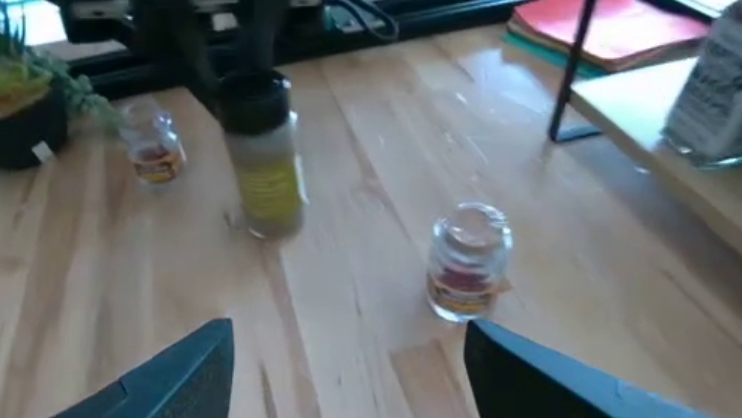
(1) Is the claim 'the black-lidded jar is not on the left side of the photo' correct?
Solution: no
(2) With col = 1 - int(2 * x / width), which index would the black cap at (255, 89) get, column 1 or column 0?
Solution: column 1
